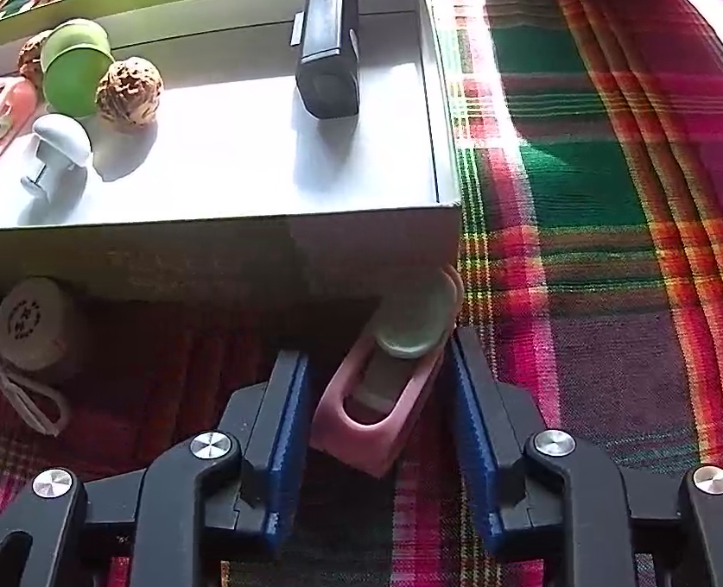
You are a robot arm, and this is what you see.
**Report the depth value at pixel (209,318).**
14.7 cm.

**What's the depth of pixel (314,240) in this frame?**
11.9 cm.

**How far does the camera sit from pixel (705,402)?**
11.7 cm.

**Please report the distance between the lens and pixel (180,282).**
13.5 cm.

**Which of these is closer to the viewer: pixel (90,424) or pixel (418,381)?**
Pixel (418,381).

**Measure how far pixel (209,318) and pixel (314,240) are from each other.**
4.7 cm.

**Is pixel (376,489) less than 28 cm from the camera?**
Yes.

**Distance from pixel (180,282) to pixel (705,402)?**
14.2 cm.

